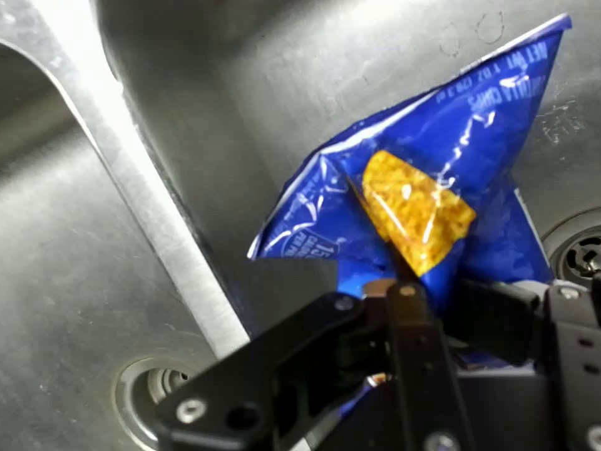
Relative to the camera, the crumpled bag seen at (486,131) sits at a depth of 126 millimetres.
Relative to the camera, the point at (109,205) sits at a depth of 367 millimetres.
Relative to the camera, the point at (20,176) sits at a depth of 376 millimetres.
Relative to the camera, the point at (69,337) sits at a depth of 426 millimetres.
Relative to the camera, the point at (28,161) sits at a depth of 369 millimetres.
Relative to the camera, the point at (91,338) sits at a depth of 421 millimetres.
